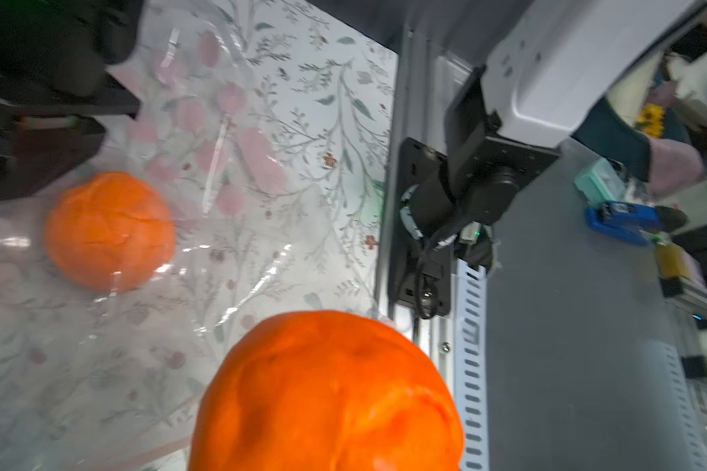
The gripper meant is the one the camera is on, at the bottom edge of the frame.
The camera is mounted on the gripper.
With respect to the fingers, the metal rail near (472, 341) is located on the right.
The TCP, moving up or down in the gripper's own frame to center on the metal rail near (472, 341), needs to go 0.13 m down.
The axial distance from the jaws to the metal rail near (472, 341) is 0.22 m.
